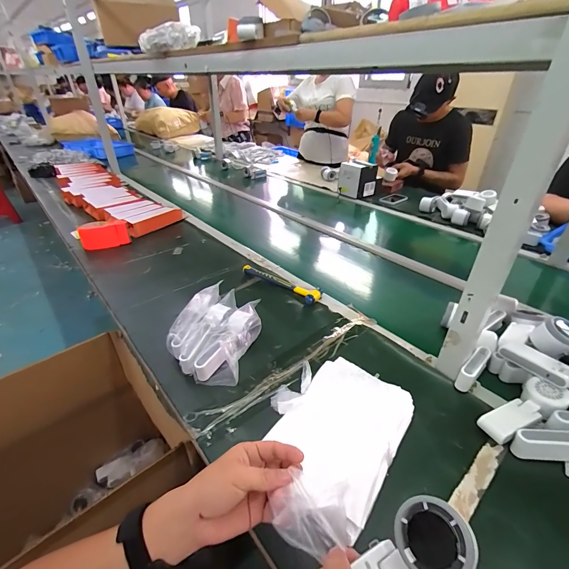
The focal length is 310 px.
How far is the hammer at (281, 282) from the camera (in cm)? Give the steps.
Opposite edges: (243, 271), (321, 299)
Physical size across the line of sight ≈ 21.9 cm
Size in pixels = √((321 − 243)² + (299 − 271)²) = 83 px
Depth = focal length × physical size ÷ size in pixels = 310 × 21.9 ÷ 83 = 81.8 cm
